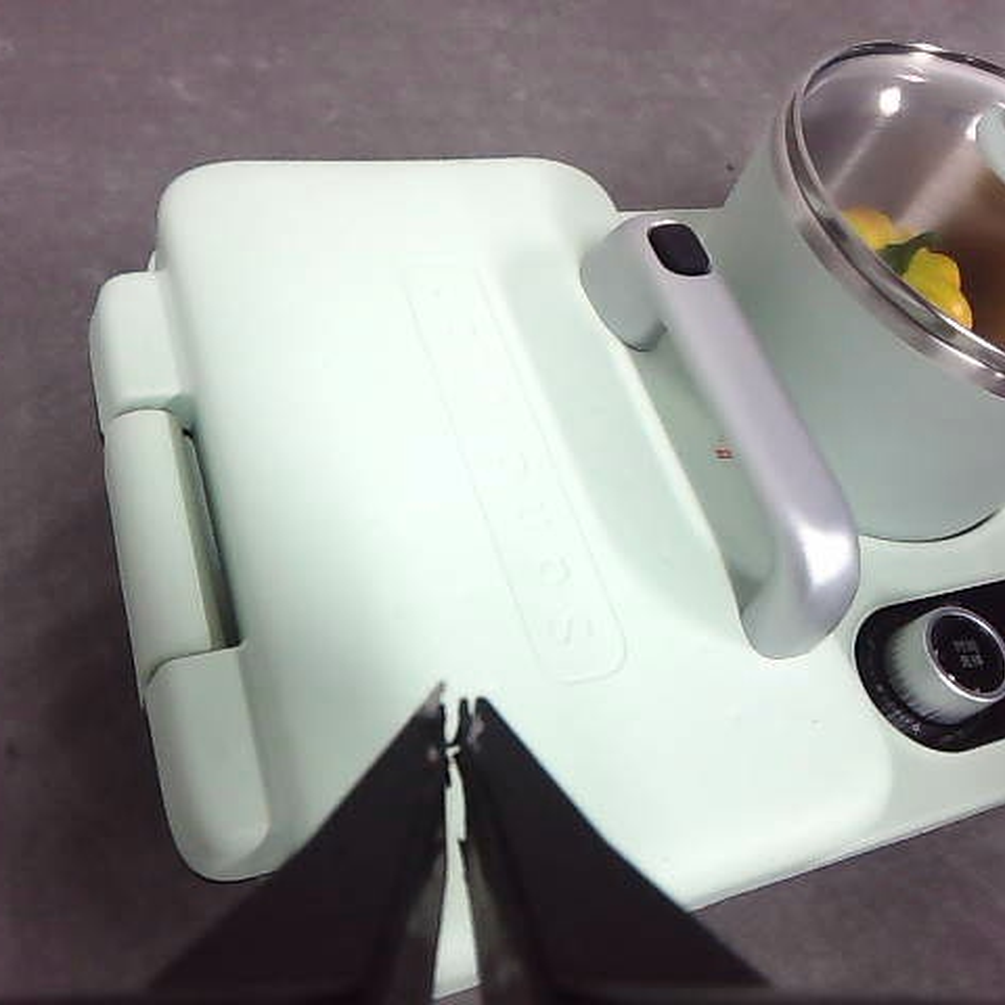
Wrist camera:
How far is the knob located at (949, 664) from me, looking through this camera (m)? 0.298 meters
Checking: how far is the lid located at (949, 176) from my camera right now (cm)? 35.5 centimeters
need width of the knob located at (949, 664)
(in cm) 3.8 centimeters
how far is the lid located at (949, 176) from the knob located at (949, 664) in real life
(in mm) 183 millimeters
